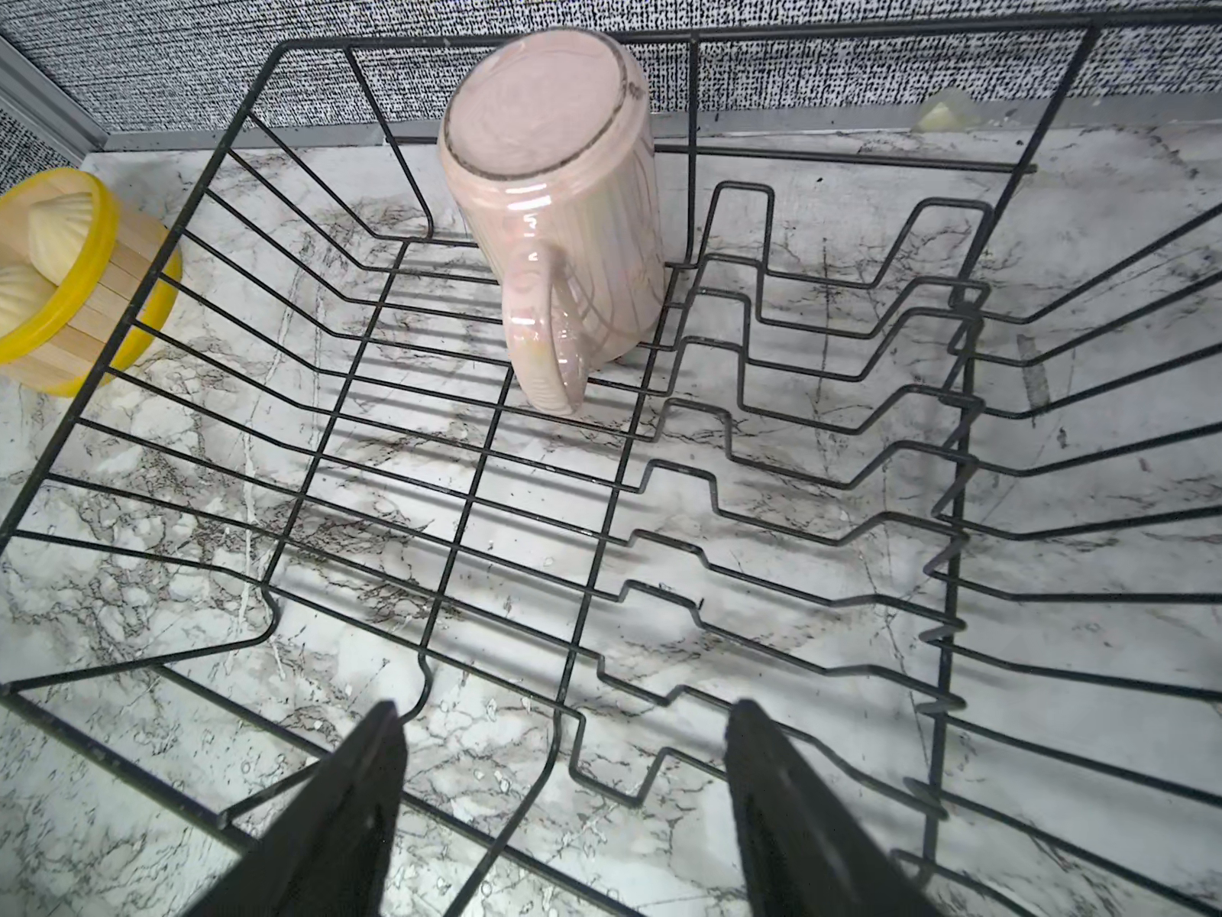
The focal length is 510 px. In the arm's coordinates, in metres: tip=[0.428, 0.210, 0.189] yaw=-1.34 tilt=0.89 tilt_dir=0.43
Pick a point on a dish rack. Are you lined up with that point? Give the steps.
Dish rack: at (945, 533)
Spot straight below the gripper: (646, 703)
Error right in the image ≈ 0.144 m
Error up in the image ≈ 0.070 m
Image right, in the arm's axes = (cos(yaw), sin(yaw)) = (cos(-1.34), sin(-1.34)) = (0.229, -0.973)
Image up, in the arm's axes = (-sin(yaw), cos(yaw)) = (0.973, 0.229)
Move = error right · image right + error up · image up = 0.144 · (0.229, -0.973) + 0.070 · (0.973, 0.229) = (0.101, -0.124) m
New position = tip + move = (0.428, 0.210) + (0.101, -0.124) = (0.529, 0.086) m
Distance to move = √(0.101² + (-0.124)²) = 0.160 m
Lined up (within 0.02 m)? 0.160 ≥ 0.02, so no
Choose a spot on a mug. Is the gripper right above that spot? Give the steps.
Mug: at (543, 131)
Spot straight below the gripper: (646, 703)
Error right in the image ≈ -0.015 m
Error up in the image ≈ 0.180 m
Image right, in the arm's axes = (cos(yaw), sin(yaw)) = (cos(-1.34), sin(-1.34)) = (0.229, -0.973)
Image up, in the arm's axes = (-sin(yaw), cos(yaw)) = (0.973, 0.229)
Move = error right · image right + error up · image up = -0.015 · (0.229, -0.973) + 0.180 · (0.973, 0.229) = (0.172, 0.056) m
New position = tip + move = (0.428, 0.210) + (0.172, 0.056) = (0.600, 0.266) m
Distance to move = √(0.172² + 0.056²) = 0.181 m
Lined up (within 0.02 m)? 0.181 ≥ 0.02, so no
